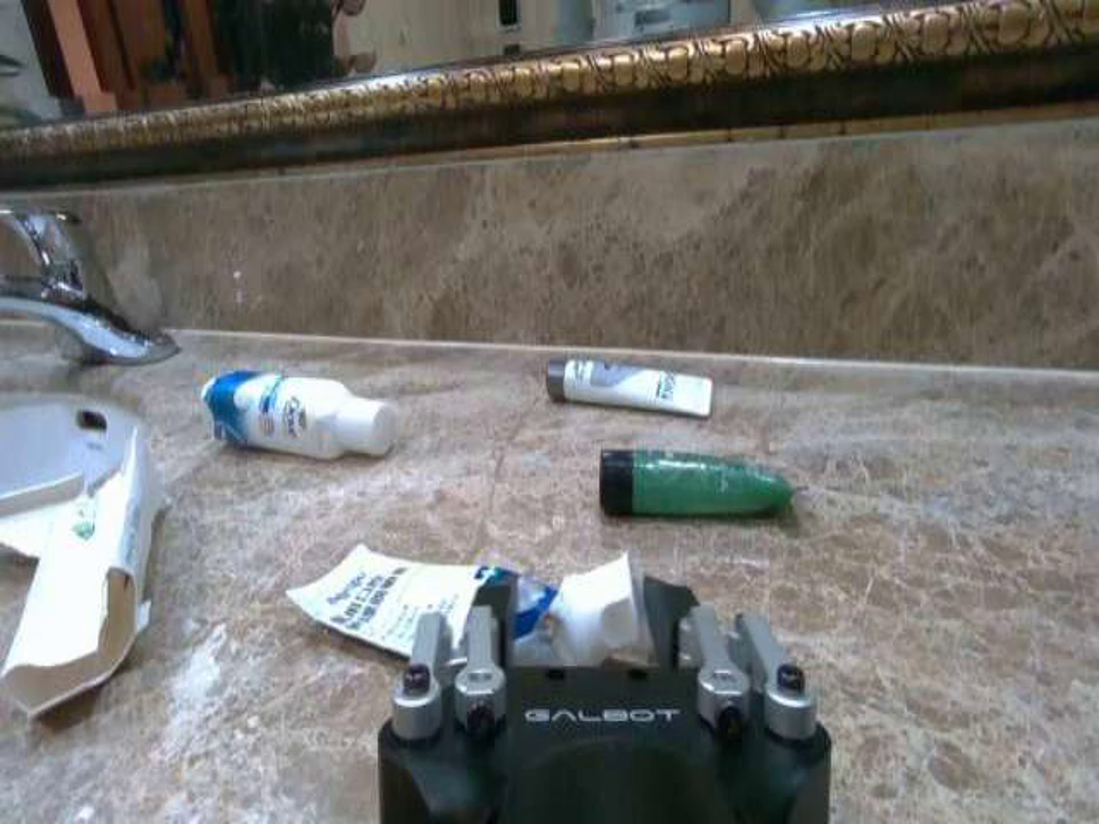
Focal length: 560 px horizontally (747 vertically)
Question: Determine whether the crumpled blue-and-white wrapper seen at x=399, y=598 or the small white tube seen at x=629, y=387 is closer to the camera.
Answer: the crumpled blue-and-white wrapper

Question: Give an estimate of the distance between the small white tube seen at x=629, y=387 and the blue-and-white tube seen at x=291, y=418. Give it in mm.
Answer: 225 mm

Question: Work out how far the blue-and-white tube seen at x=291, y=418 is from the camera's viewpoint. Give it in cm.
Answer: 36.6 cm

